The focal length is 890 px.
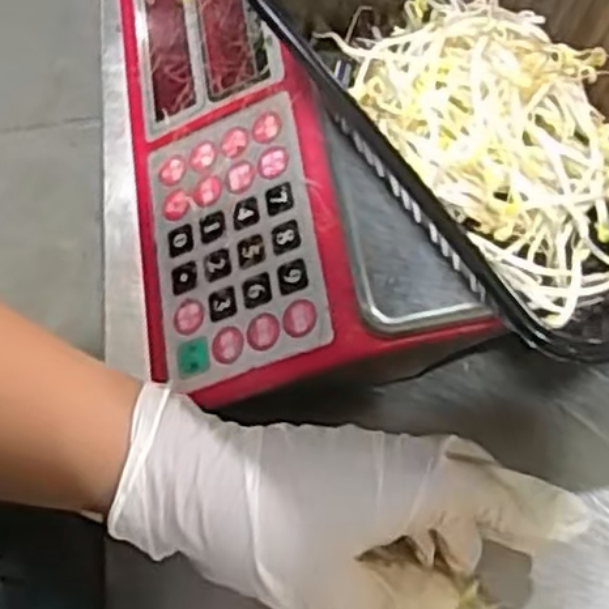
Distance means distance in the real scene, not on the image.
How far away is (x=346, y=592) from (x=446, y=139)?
16.1 cm

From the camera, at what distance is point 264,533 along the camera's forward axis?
0.306 meters

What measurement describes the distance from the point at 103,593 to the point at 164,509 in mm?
91

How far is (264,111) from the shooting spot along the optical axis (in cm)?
39.2

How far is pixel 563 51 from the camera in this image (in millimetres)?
319

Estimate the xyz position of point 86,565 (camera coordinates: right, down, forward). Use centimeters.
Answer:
(-8.6, 10.2, 38.0)

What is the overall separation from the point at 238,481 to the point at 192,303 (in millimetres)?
98

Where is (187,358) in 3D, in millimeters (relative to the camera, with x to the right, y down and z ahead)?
(-48, 21, 379)

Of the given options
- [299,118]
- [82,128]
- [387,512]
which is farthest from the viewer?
[82,128]

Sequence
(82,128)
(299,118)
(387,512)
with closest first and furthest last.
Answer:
(387,512)
(299,118)
(82,128)

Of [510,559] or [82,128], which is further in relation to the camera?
[82,128]

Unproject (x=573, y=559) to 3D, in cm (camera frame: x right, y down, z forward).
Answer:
(11.3, 10.6, 38.3)

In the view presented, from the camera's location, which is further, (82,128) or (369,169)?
(82,128)

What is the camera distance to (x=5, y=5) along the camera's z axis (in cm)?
156.6

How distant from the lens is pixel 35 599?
33.6 centimetres

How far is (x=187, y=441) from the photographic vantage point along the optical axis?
319mm

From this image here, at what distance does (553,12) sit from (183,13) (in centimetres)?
19.5

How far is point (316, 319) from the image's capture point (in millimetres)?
353

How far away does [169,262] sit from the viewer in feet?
1.295

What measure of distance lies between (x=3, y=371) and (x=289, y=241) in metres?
0.119

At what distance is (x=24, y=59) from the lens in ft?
5.007

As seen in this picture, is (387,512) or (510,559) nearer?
(387,512)
